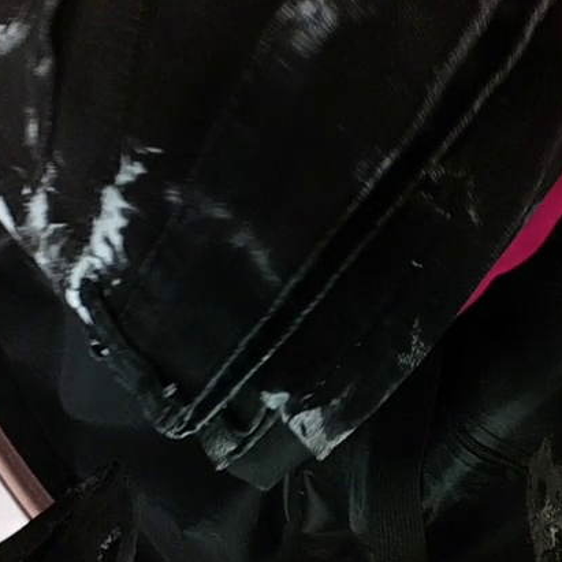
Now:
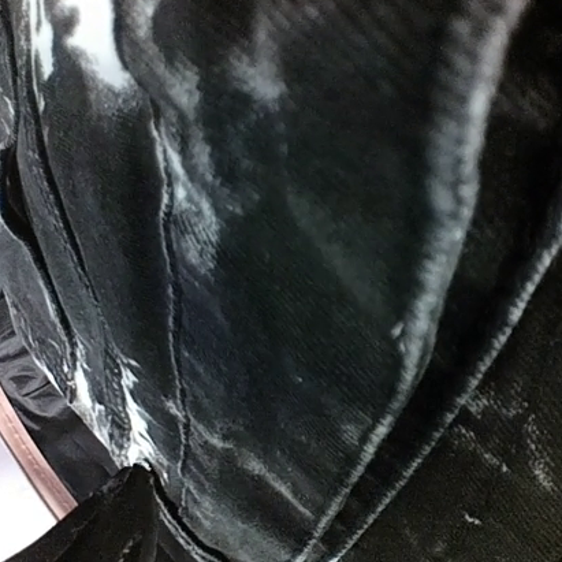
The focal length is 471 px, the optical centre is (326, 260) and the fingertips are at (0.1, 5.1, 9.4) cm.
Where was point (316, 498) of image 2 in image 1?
[297, 254]
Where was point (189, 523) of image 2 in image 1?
[128, 327]
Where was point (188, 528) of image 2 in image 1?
[125, 333]
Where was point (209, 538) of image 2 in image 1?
[147, 340]
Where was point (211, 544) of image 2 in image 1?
[146, 348]
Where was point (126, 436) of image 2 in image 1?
[82, 248]
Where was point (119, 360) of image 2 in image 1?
[127, 156]
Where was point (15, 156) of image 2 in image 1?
out of view
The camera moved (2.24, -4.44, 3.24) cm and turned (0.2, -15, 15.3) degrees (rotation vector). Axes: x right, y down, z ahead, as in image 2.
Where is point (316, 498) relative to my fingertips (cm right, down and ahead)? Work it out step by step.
Same point in image 1: (297, 254)
Lens distortion: too large to triangulate
Estimated depth ≈ 7.5 cm
Right of the camera ≈ -0.2 cm
Down from the camera ≈ 4.2 cm
Offset = (right, down, depth) - fingertips = (-0.2, 4.2, 7.5) - (0.1, 5.1, 9.4) = (-0.3, -0.9, -1.9) cm
Between the fingers? maybe
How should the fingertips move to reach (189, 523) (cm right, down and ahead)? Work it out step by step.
Same point in image 1: (128, 327)
Lens distortion: too large to triangulate
Estimated depth ≈ 12.5 cm
Right of the camera ≈ -4.2 cm
Down from the camera ≈ 8.1 cm
Offset = (right, down, depth) - fingertips = (-4.2, 8.1, 12.5) - (0.1, 5.1, 9.4) = (-4.3, 3.0, 3.1) cm
Between the fingers? no
